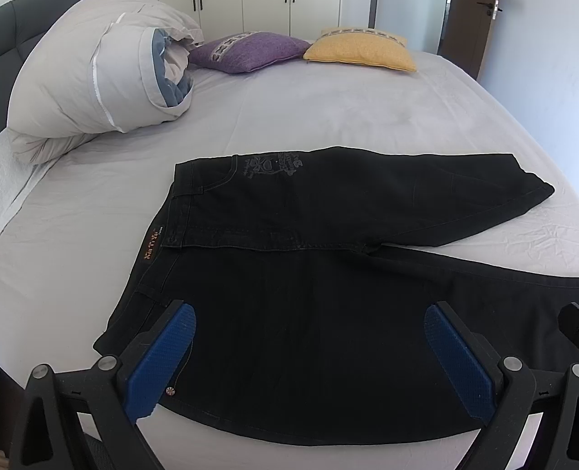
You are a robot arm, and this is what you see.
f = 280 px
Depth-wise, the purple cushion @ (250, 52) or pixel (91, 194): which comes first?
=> pixel (91, 194)
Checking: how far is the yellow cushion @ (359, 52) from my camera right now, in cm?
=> ~83.2 centimetres
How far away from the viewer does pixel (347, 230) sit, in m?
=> ~0.367 metres
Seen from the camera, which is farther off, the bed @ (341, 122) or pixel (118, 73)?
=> the bed @ (341, 122)
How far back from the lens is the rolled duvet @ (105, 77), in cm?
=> ~40.7 centimetres
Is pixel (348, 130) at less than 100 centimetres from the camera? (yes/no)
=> yes
